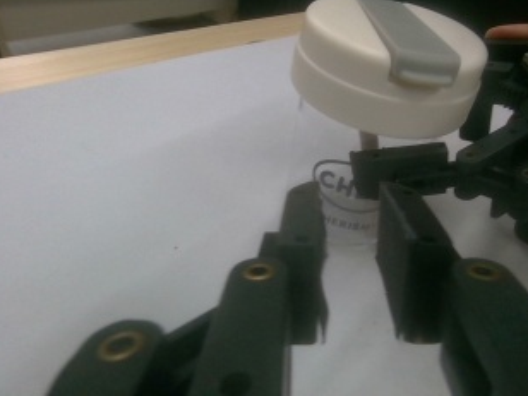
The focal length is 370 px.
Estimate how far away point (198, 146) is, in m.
0.256
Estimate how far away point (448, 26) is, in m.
0.166
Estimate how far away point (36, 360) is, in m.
0.143
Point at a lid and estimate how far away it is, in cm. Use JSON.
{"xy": [388, 62], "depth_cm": 13.0}
